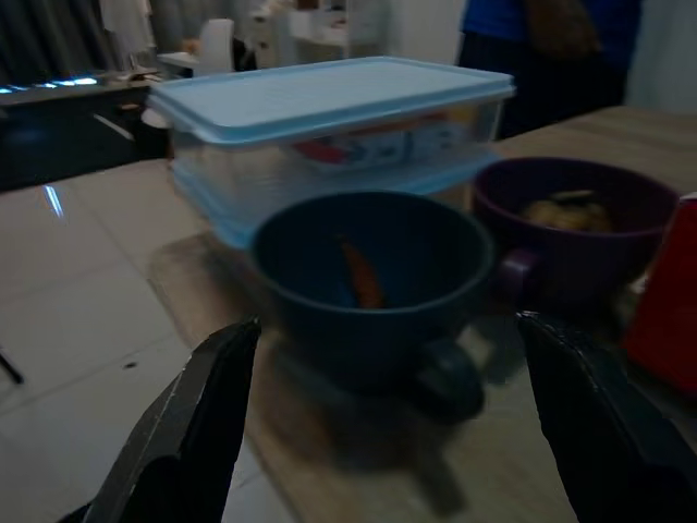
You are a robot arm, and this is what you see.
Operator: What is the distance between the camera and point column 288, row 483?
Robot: Maybe 16.8 centimeters.
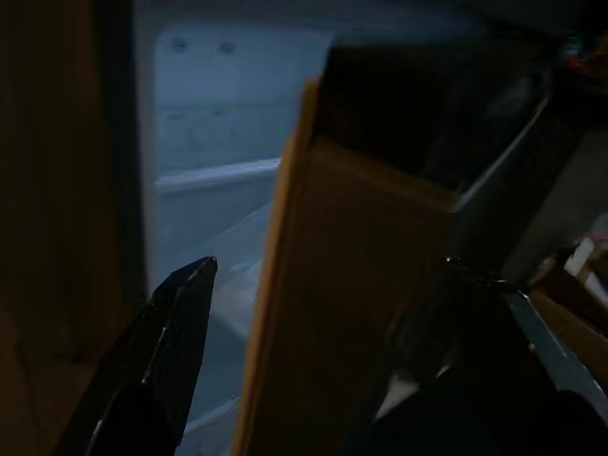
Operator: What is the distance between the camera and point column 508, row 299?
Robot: Maybe 8.1 centimeters.
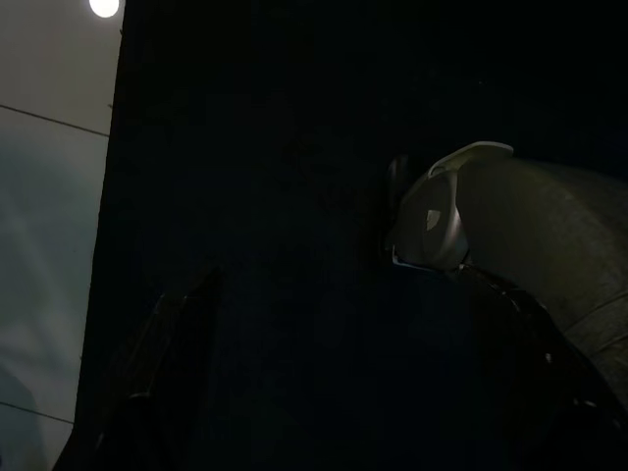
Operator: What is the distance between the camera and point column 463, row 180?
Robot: Maybe 25.0 centimeters.
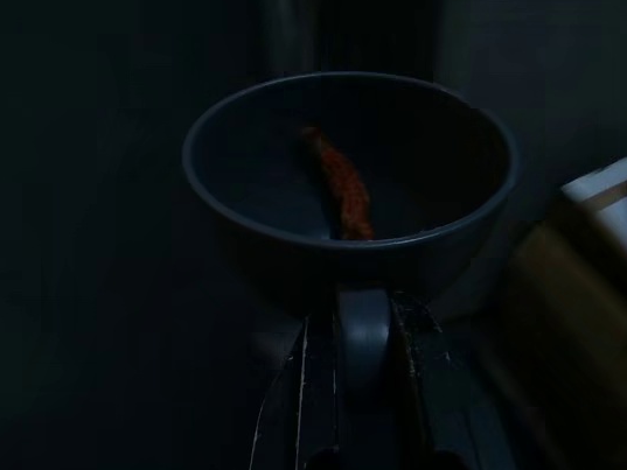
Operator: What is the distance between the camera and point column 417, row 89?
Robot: Maybe 16.9 centimeters.
